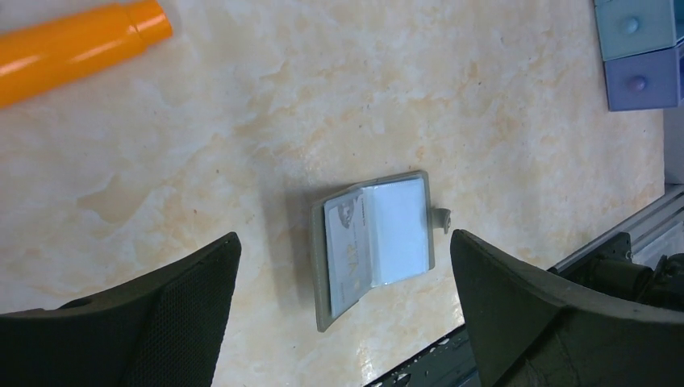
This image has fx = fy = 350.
Question: Project the fingertip-to-white credit card @ (350, 273) vector onto the approach axis: how long is it, in centimeters?
Answer: 6

